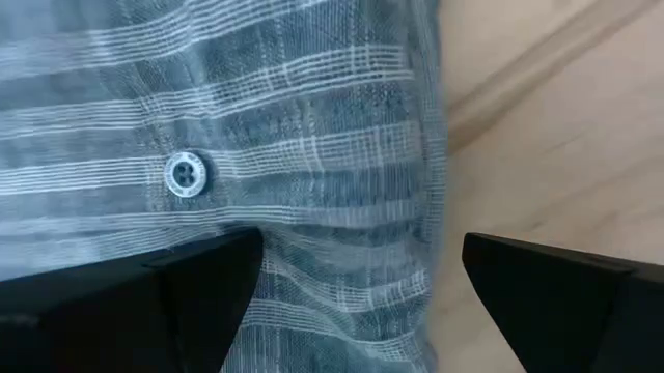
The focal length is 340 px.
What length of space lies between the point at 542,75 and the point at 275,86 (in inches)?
3.13

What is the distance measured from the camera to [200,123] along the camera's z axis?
0.097m

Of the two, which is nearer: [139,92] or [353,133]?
[353,133]

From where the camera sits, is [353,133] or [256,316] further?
[256,316]

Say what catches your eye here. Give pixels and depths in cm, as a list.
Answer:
- button (185, 173): 10.2 cm

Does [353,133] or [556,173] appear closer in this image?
[353,133]

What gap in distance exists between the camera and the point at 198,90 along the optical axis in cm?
9.3

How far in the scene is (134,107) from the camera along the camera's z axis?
10.5 cm

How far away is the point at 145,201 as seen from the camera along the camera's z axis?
0.108m

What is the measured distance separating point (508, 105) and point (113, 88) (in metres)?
0.124

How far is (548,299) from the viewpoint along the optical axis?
0.249 feet

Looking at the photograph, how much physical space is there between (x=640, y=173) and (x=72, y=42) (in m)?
0.174

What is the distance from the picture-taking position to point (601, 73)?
95 mm

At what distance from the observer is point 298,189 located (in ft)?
0.291

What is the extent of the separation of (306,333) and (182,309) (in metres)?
0.052

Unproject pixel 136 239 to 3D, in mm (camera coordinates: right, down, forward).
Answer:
(-64, 17, 109)

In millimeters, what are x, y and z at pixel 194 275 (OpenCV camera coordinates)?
(-30, 19, 72)

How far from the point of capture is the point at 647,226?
3.85 inches
